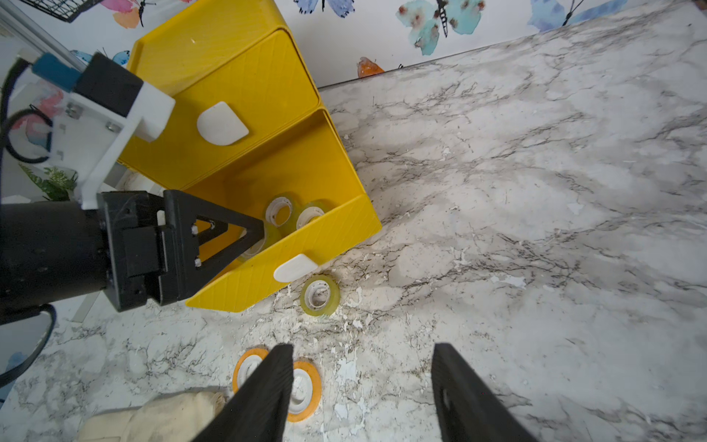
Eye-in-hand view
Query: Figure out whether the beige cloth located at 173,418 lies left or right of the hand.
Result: Should be left.
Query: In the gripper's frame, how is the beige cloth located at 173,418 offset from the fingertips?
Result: Go 22.6 cm left, 25.3 cm down and 10.6 cm forward.
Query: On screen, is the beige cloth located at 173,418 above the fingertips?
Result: No.
